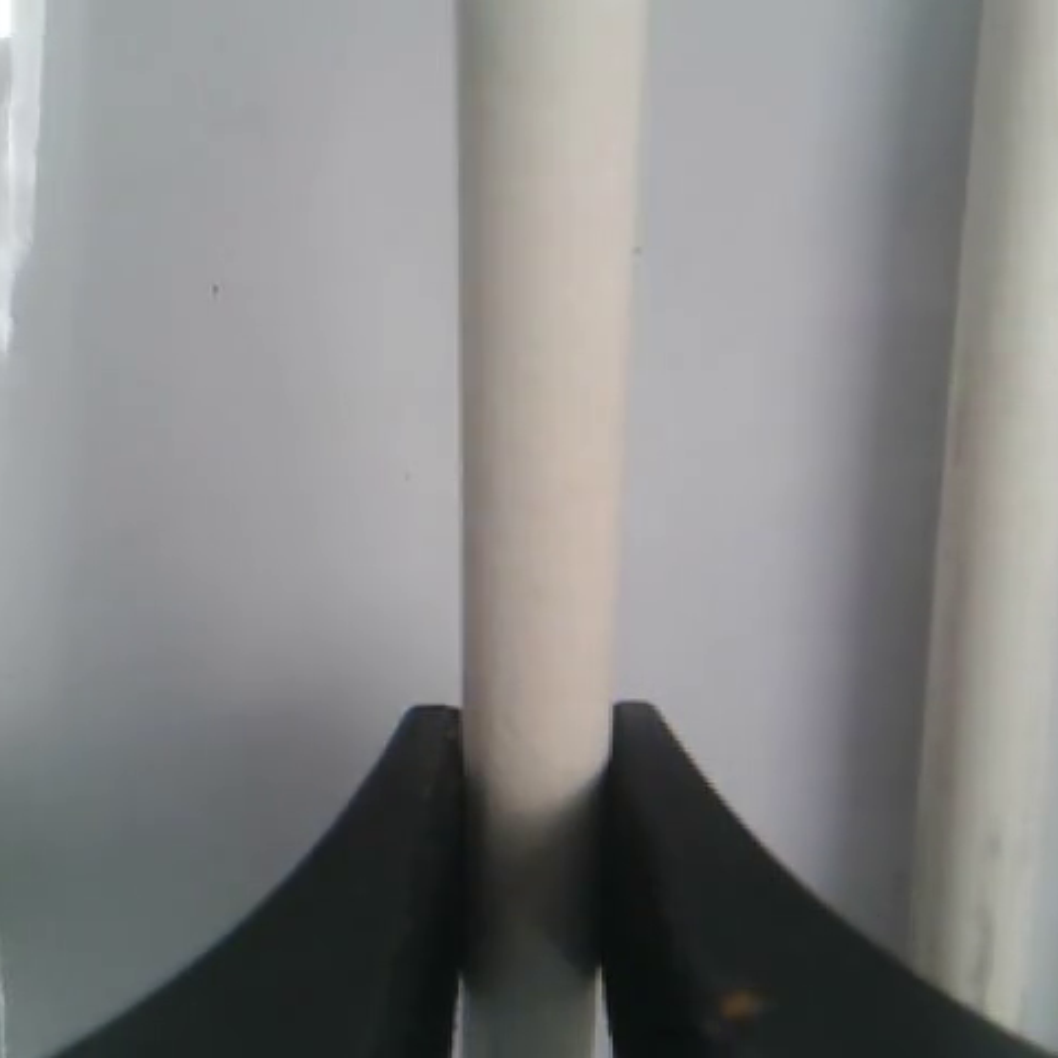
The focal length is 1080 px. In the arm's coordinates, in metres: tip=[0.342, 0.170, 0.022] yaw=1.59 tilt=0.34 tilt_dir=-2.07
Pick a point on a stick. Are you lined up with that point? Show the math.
Stick: at (543, 400)
Spot straight below the gripper: (536, 790)
Gap right in the picture ≈ 0.007 m
Gap up in the picture ≈ 0.046 m
Picture right, in the arm's axes = (cos(yaw), sin(yaw)) = (cos(1.59), sin(1.59)) = (-0.019, 1.000)
Picture up, in the arm's axes = (-sin(yaw), cos(yaw)) = (-1.000, -0.019)
Move = gap right * picture right + gap up * picture up = 0.007 * (-0.019, 1.000) + 0.046 * (-1.000, -0.019) = (-0.046, 0.006) m
Goal = tip + move = (0.342, 0.170) + (-0.046, 0.006) = (0.296, 0.176) m
Distance to move = sqrt((-0.046)^2 + 0.006^2) = 0.046 m
Lined up (within 0.02 m)? 0.046 >= 0.02, so no
